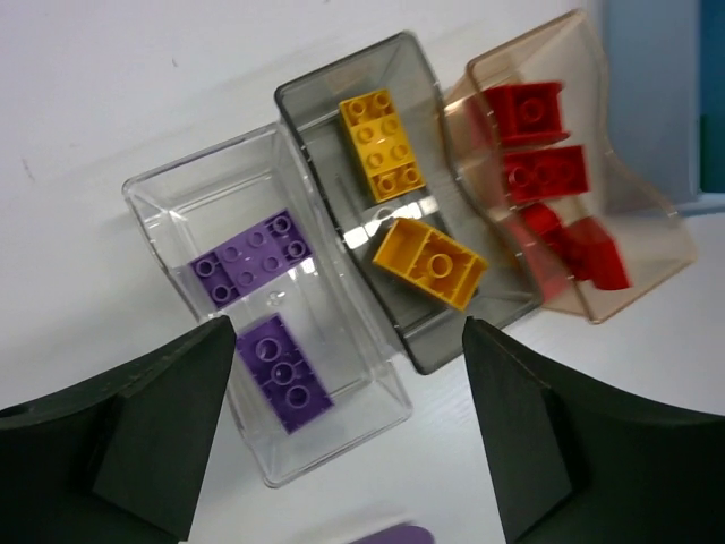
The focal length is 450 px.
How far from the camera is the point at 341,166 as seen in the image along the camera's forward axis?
280 millimetres

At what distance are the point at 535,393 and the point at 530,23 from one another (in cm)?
30.8

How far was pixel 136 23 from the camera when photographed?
0.258 m

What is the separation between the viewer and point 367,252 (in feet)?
0.932

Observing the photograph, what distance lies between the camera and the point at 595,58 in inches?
12.53

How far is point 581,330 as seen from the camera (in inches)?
12.47

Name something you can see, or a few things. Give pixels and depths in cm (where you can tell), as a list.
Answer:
- tan bin (640,221): 31.0 cm
- smoky grey bin (330,95): 24.2 cm
- clear bin (160,193)

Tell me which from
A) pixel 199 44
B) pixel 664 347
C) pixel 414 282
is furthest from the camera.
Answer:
pixel 664 347

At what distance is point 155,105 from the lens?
0.260 meters

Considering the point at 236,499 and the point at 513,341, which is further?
the point at 236,499

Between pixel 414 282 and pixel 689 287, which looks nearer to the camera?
pixel 414 282

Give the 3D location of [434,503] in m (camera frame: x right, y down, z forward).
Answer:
(0.045, 0.154, 0.294)

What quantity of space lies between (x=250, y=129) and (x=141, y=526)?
0.229m

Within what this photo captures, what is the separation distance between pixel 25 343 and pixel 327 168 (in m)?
0.200

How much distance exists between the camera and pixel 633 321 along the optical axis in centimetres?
32.5

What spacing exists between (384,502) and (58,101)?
31.2 cm

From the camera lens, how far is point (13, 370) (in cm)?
24.5

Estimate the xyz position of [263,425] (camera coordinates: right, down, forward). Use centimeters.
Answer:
(-6.4, 9.4, 27.2)
